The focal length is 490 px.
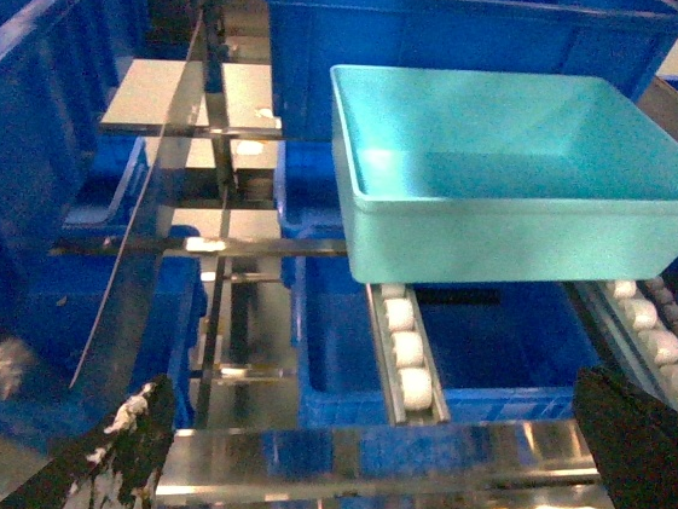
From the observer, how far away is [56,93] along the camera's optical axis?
1.446 ft

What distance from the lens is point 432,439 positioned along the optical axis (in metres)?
0.34

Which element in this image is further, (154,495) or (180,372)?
(180,372)

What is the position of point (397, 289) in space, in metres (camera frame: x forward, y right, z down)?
(0.440, 0.051, 0.032)

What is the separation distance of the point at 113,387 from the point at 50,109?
10.02 inches

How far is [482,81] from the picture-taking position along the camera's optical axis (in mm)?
549

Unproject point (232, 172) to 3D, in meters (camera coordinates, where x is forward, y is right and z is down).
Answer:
(1.096, -0.237, -0.182)

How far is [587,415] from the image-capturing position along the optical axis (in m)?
0.10

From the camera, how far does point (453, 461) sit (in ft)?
1.09

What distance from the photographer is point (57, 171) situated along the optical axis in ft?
1.47

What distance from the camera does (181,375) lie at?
64.4 centimetres

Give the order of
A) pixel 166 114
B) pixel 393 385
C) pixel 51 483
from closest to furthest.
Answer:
pixel 51 483, pixel 393 385, pixel 166 114

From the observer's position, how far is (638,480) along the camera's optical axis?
8.4 centimetres

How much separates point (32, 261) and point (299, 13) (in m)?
0.34

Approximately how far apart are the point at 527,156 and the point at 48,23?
20.44 inches

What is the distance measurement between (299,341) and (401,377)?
289mm

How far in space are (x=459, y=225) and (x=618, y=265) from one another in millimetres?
173

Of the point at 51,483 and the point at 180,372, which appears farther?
the point at 180,372

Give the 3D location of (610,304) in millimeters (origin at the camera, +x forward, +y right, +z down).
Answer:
(464, 258, 47)

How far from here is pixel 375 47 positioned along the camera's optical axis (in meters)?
0.54

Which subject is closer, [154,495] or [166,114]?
[154,495]

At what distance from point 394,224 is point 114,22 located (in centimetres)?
48.2

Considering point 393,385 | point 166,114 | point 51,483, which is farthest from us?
point 166,114
